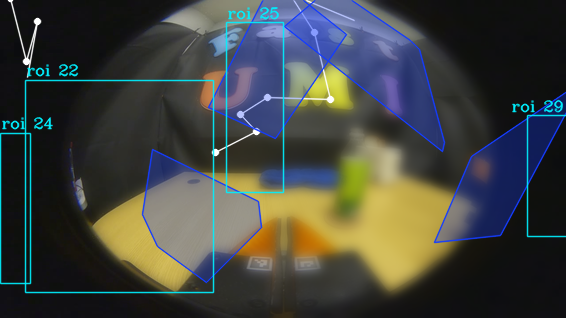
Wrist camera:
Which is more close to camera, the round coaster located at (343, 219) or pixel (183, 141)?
the round coaster located at (343, 219)
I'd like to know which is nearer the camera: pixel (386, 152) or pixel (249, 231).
pixel (249, 231)
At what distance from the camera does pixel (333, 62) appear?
543 millimetres
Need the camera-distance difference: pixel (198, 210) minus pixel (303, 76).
-295 millimetres
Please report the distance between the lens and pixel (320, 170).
535 millimetres
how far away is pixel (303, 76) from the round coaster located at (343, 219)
688 millimetres
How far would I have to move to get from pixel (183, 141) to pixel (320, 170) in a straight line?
673 millimetres
